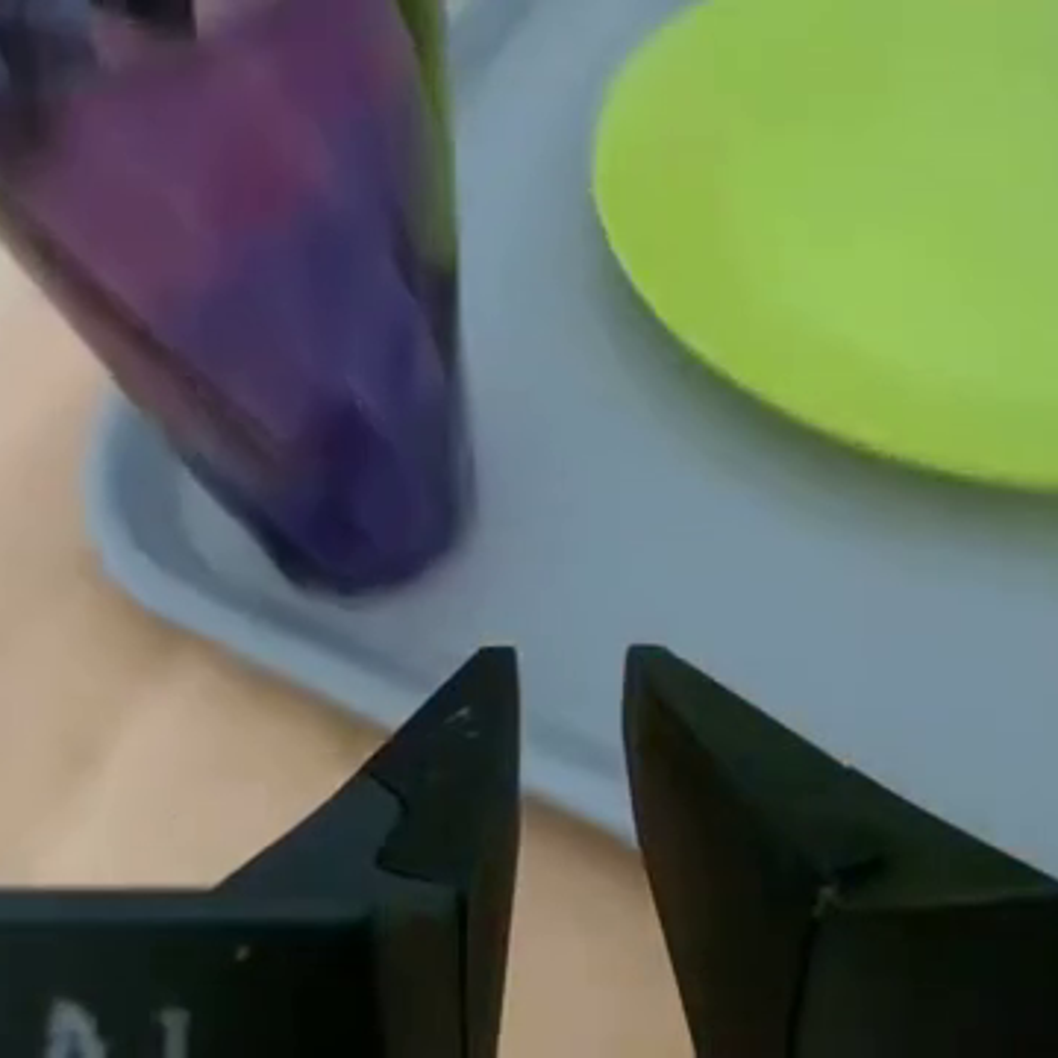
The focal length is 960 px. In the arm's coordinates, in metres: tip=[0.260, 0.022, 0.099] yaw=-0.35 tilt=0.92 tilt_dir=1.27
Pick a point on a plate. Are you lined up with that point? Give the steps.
Plate: pixel (1018, 224)
Where the gripper would land if lowered straight down: (570, 912)
Gap right in the image ~ 0.142 m
Gap up in the image ~ 0.187 m
Image right, in the arm's axes = (cos(yaw), sin(yaw)) = (cos(-0.35), sin(-0.35)) = (0.939, -0.343)
Image up, in the arm's axes = (-sin(yaw), cos(yaw)) = (0.343, 0.939)
Move = gap right * image right + gap up * image up = 0.142 * (0.939, -0.343) + 0.187 * (0.343, 0.939) = (0.197, 0.127) m
Target = tip + move = (0.260, 0.022) + (0.197, 0.127) = (0.457, 0.149) m
Length of the move = sqrt(0.197**2 + 0.127**2) = 0.234 m
Lined up (within 0.02 m)? 0.234 >= 0.02, so no
